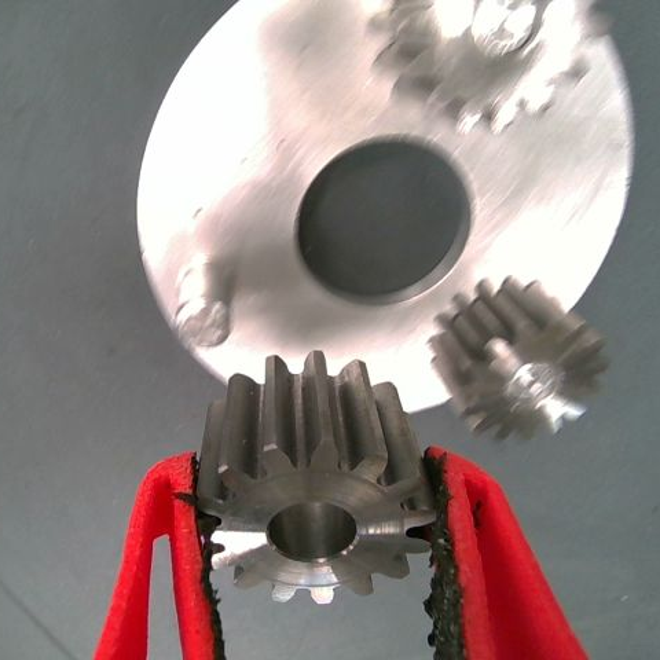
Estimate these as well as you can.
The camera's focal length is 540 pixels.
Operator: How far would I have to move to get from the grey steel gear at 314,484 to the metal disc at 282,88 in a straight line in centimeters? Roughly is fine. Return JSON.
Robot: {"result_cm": 10}
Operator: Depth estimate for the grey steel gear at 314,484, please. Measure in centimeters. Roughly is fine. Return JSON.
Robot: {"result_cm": 8}
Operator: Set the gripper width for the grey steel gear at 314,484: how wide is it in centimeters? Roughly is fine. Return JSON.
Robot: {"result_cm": 4}
